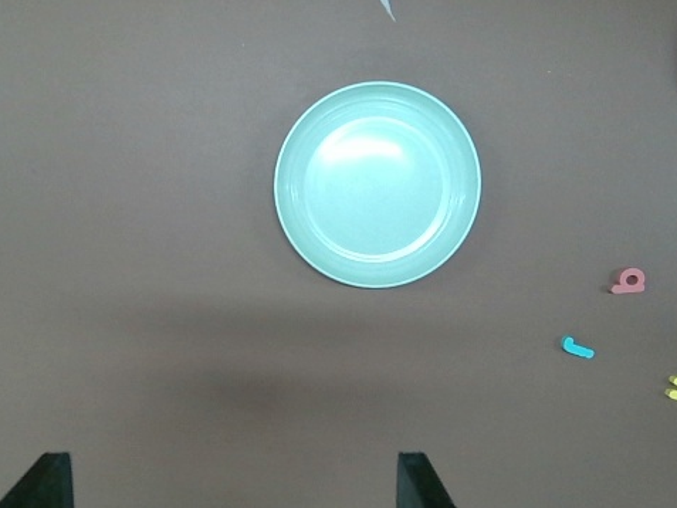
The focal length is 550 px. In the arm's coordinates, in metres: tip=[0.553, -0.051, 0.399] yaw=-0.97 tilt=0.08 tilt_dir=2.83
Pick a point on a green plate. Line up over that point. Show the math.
Green plate: pixel (378, 172)
Where the gripper would land: (286, 262)
Gap right in the image ≈ 0.092 m
Gap up in the image ≈ 0.091 m
Image right, in the arm's axes = (cos(yaw), sin(yaw)) = (cos(-0.97), sin(-0.97)) = (0.565, -0.825)
Image up, in the arm's axes = (-sin(yaw), cos(yaw)) = (0.825, 0.565)
Move = gap right × image right + gap up × image up = 0.092 × (0.565, -0.825) + 0.091 × (0.825, 0.565) = (0.127, -0.024) m
Target = tip + move = (0.553, -0.051) + (0.127, -0.024) = (0.680, -0.075) m
Distance to move = √(0.127² + (-0.024)²) = 0.129 m
Lined up before moving (within 0.02 m)? 0.129 ≥ 0.02, so no
